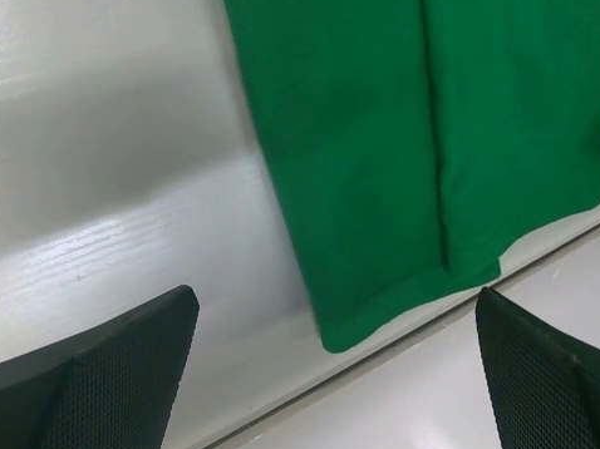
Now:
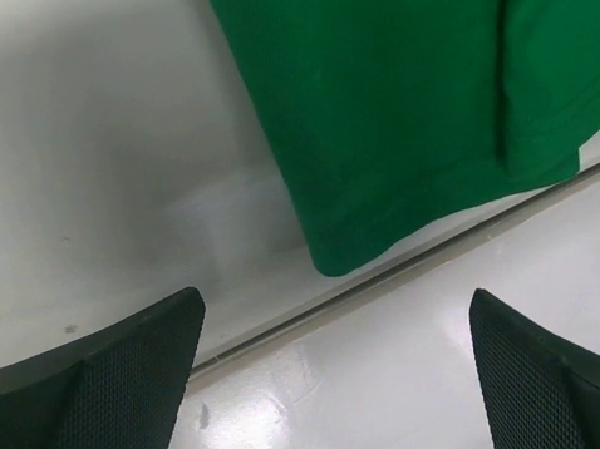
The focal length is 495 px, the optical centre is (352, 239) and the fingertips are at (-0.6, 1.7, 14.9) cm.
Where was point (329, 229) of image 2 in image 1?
[336, 316]
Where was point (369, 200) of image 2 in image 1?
[361, 295]
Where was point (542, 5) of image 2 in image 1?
[462, 173]
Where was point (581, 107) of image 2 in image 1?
[495, 231]
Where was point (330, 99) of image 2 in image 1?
[337, 232]
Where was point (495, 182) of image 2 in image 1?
[443, 283]
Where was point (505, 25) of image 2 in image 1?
[440, 184]
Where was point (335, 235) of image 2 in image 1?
[339, 320]
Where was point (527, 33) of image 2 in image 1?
[455, 189]
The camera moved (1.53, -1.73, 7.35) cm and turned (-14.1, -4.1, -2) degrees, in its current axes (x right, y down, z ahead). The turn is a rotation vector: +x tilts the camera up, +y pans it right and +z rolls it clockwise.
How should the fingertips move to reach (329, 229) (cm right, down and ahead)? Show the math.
Same point in image 1: (336, 316)
Lens distortion: small
Without the rotation = (336, 316) rotated by (14.1, 4.1, 2) degrees = (371, 193)
Parallax in x = 371 - 329 = 42 px
Pixels from centre = 371 - 352 = 19 px
Depth = (focal length * move right - pixels from centre * move ahead) / parallax = (495 * 1.53 - 19 * 7.35) / 42 = (757.35 - 139.65) / 42 = 617.7 / 42 = 14.7 cm
Right of the camera = (x - centre x) * depth / focal length = (329 - 352) * 14.7 / 495 = -0.7 cm
Down from the camera = (y - centre y) * depth / focal length = (229 - 239) * 14.7 / 495 = -0.3 cm
From the fingertips = (right, down, depth) - fingertips = (-0.7, -0.3, 14.7) - (-0.6, 1.7, 14.9) = (-0.1, -2.0, -0.2) cm
Would closing now pinch that exact spot? maybe
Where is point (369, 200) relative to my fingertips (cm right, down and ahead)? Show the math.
Same point in image 1: (361, 295)
Lens distortion: small
Without the rotation = (361, 295) rotated by (14.1, 4.1, 2) degrees = (397, 173)
Parallax in x = 397 - 369 = 28 px
Pixels from centre = 397 - 352 = 45 px
Depth = (focal length * move right - pixels from centre * move ahead) / parallax = (495 * 1.53 - 45 * 7.35) / 28 = (757.35 - 330.75) / 28 = 426.6 / 28 = 15.2 cm
Right of the camera = (x - centre x) * depth / focal length = (369 - 352) * 15.2 / 495 = 0.5 cm
Down from the camera = (y - centre y) * depth / focal length = (200 - 239) * 15.2 / 495 = -1.2 cm
From the fingertips = (right, down, depth) - fingertips = (0.5, -1.2, 15.2) - (-0.6, 1.7, 14.9) = (1.1, -2.9, 0.3) cm
Would closing now pinch that exact spot? no
